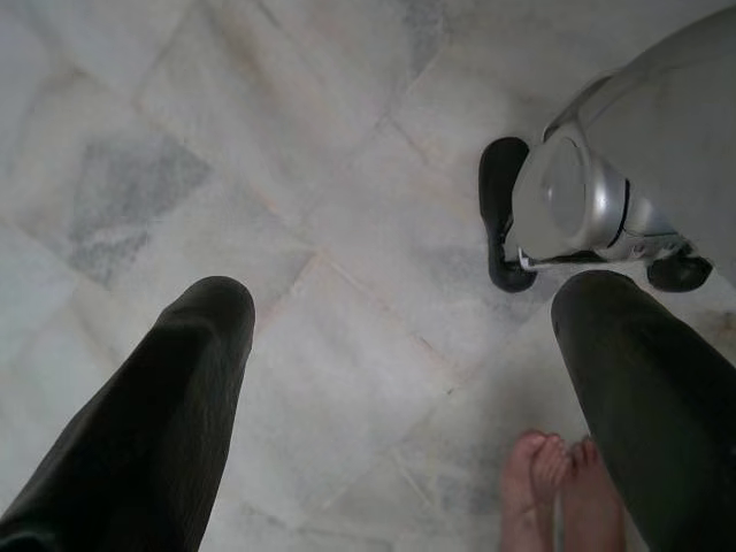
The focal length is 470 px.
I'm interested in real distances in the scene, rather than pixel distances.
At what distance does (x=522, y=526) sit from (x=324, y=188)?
47.1 cm

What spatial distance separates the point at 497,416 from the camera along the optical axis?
0.635 metres

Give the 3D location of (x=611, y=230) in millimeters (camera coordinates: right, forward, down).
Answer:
(121, 232, -22)

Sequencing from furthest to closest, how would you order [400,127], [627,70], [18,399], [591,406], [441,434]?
[18,399]
[441,434]
[400,127]
[627,70]
[591,406]

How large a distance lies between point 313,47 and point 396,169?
17.8 centimetres

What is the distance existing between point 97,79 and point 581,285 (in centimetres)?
69.2

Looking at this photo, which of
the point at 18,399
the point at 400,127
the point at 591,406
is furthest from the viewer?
the point at 18,399

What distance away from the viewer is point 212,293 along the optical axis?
0.301ft

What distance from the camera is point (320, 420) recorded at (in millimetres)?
666

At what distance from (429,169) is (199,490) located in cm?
54.6

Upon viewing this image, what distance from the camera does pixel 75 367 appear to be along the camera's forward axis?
2.302ft

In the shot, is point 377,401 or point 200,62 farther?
point 377,401

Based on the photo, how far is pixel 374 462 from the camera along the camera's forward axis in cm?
66.9

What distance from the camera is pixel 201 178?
61.3 cm

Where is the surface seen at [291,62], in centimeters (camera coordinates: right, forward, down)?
(-9.7, 57.0, -26.1)

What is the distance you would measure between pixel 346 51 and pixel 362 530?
67.0 cm

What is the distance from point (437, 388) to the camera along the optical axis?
2.090 feet

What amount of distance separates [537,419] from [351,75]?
0.512 meters

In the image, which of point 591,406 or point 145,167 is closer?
point 591,406

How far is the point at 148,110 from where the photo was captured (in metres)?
0.602

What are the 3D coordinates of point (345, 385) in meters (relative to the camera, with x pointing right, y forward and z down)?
(-0.035, 0.651, 0.157)

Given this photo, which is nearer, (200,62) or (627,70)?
(627,70)

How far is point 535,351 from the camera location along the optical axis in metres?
0.612
